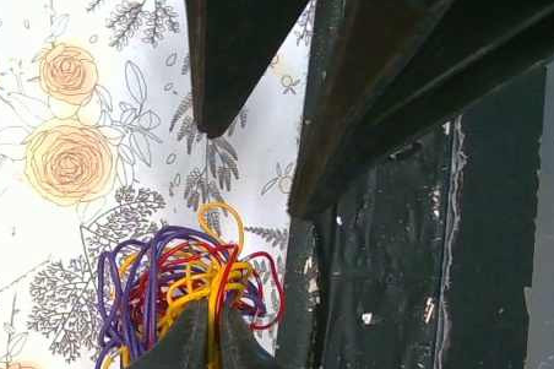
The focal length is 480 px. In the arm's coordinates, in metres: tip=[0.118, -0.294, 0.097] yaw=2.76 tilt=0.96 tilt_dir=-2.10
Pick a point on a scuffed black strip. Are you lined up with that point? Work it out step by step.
Scuffed black strip: at (482, 338)
Where the gripper would land, going straight down: (213, 315)
Offset right in the picture: about 0.162 m
Offset up in the picture: about -0.018 m
Picture right, in the arm's axes = (cos(yaw), sin(yaw)) = (cos(2.76), sin(2.76)) = (-0.928, 0.372)
Picture up, in the arm's axes = (-sin(yaw), cos(yaw)) = (-0.372, -0.928)
Move = offset right * picture right + offset up * picture up = 0.162 * (-0.928, 0.372) + (-0.018) * (-0.372, -0.928) = (-0.144, 0.077) m
Target = tip + move = (0.118, -0.294) + (-0.144, 0.077) = (-0.026, -0.217) m
Length of the move = sqrt((-0.144)^2 + 0.077^2) = 0.163 m
Lined up (within 0.02 m)? 0.163 >= 0.02, so no
